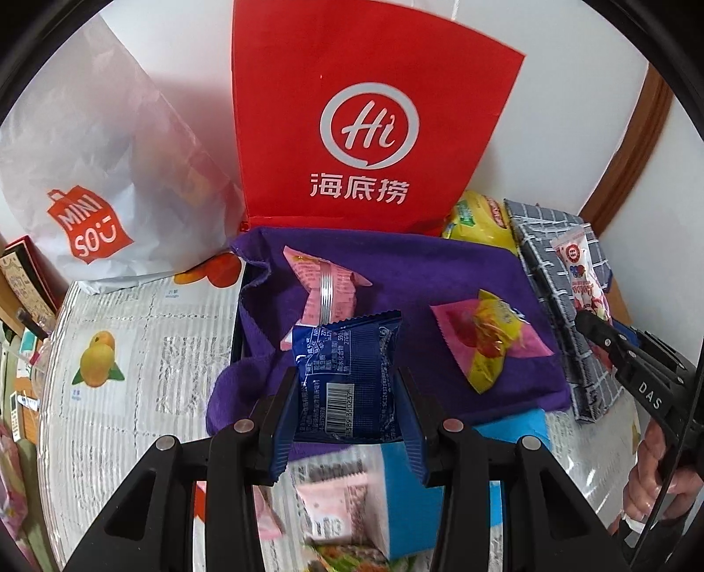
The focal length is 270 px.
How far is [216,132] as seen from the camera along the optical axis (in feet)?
0.799

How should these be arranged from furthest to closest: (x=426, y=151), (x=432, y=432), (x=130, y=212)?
1. (x=426, y=151)
2. (x=130, y=212)
3. (x=432, y=432)

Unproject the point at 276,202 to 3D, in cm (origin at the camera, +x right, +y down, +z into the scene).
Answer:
(-7.1, -10.3, 25.0)

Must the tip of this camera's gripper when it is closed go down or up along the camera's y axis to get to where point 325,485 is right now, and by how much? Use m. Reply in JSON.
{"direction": "down", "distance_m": 0.095}

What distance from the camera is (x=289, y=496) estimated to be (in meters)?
0.171

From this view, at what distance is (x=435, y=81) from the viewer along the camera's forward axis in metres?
0.150

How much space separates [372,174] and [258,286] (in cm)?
14.7

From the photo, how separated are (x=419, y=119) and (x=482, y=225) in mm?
194

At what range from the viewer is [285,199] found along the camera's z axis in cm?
24.8

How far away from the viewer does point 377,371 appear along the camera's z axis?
108 millimetres

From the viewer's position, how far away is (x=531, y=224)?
13.34 inches

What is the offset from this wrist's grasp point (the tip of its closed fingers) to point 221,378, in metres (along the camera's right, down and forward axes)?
(-0.093, 0.019, 0.050)

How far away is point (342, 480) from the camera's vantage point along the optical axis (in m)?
0.169

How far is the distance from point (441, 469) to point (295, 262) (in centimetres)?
18.6

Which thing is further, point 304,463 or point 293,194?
point 293,194

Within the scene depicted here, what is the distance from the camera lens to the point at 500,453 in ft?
0.208

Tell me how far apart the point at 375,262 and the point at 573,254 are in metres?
0.207

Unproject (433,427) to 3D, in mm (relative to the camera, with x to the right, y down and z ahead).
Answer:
(26, 36, 73)

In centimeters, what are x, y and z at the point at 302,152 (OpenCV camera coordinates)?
(-3.9, -13.3, 20.6)

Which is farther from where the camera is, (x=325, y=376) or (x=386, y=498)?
(x=386, y=498)

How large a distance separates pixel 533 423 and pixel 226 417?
0.780 feet

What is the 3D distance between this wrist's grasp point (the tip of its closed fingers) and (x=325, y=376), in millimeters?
27

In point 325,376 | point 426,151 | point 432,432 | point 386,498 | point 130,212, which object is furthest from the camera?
point 426,151

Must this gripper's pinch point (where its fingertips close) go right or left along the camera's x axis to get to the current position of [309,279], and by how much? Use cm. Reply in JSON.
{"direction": "left", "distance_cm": 2.9}

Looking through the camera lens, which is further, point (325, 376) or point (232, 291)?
point (232, 291)

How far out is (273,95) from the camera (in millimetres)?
156

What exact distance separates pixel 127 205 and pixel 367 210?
0.761 feet
